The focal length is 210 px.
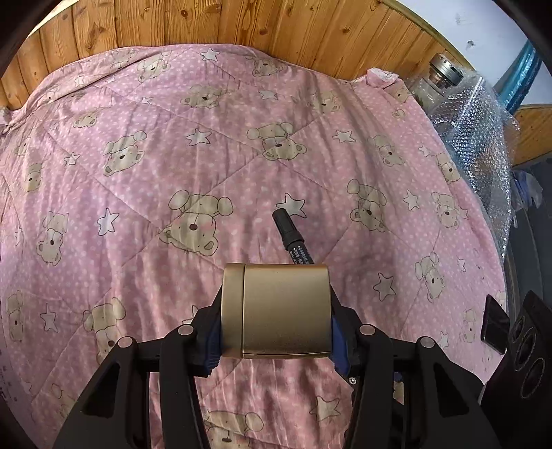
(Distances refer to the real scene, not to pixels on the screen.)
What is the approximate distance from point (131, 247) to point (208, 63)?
27.6 cm

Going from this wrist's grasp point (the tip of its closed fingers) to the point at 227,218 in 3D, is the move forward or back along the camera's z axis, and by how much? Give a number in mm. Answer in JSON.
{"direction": "forward", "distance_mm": 48}

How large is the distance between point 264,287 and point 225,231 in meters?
0.091

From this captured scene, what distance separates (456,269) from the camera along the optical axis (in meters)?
0.222

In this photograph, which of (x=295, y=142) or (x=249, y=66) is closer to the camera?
(x=295, y=142)

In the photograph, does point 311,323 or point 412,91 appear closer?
point 311,323

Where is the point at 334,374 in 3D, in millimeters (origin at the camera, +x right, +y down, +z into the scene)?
(49, 118, 145)

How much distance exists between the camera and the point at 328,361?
150mm

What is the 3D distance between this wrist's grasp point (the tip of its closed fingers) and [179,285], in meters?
0.077

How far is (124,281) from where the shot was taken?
0.138 meters

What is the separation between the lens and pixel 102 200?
0.155 meters

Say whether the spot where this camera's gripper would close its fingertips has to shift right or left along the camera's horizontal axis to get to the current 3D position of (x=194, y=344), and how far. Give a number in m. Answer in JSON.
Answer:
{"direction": "left", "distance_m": 0.032}

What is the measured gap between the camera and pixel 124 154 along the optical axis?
17.7cm

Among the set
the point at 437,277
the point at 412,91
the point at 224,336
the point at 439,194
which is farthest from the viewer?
the point at 412,91

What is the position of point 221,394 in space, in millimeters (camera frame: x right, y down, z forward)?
(-42, 124, 125)

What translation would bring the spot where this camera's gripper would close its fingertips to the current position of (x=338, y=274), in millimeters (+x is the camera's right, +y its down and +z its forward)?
(56, 1, 49)

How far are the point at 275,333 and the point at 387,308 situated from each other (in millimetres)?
145

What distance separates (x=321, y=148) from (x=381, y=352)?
0.740ft

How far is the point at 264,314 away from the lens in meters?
0.090

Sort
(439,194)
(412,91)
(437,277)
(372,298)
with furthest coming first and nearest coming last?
1. (412,91)
2. (439,194)
3. (437,277)
4. (372,298)

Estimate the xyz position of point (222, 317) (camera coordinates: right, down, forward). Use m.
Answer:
(-0.024, 0.037, 0.088)

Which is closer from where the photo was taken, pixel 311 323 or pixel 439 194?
pixel 311 323

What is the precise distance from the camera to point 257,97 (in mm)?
248

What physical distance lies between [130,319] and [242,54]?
1.218 feet

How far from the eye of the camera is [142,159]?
18.0 cm

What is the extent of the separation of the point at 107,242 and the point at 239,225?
0.407 feet
